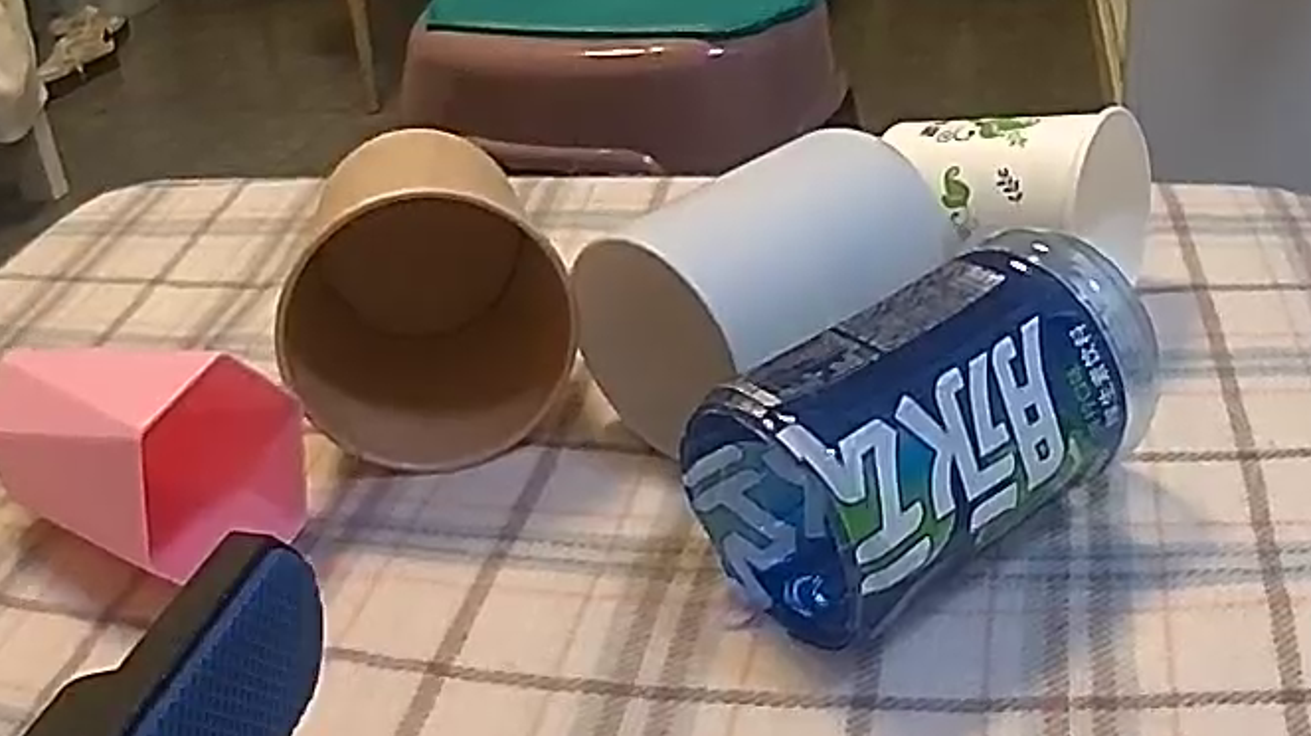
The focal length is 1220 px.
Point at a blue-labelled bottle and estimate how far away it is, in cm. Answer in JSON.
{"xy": [926, 444], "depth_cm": 25.9}
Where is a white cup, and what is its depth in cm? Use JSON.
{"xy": [762, 276], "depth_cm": 32.8}
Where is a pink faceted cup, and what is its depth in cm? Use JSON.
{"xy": [145, 454], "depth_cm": 26.2}
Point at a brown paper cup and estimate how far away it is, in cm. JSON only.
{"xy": [426, 299], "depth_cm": 39.9}
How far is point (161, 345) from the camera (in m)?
0.405
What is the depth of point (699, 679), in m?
0.270
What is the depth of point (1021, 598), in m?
0.289
